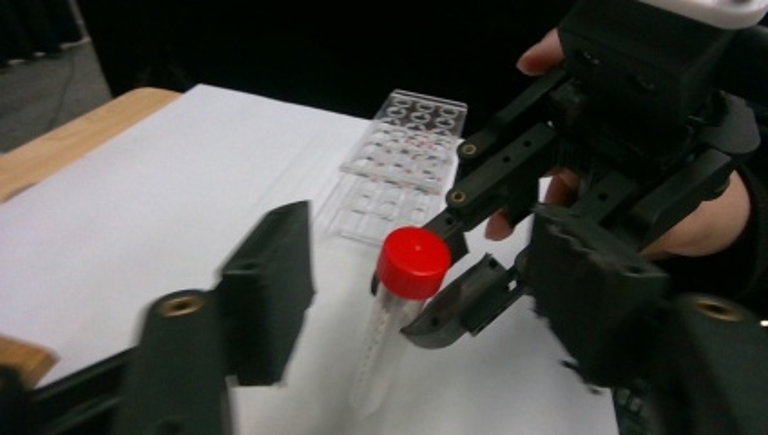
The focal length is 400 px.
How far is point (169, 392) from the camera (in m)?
0.051
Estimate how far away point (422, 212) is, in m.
0.370
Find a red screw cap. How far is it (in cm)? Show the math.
Location: (413, 258)
Endpoints: (382, 249), (443, 277)
Size in the image = √((443 − 382)² + (277 − 249)²) = 67 px
True size ≈ 2.0 cm
Distance from the camera = focal length × true size / size in the image = 400 × 2.0 / 67 = 11.9 cm
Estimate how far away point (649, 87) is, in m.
0.126
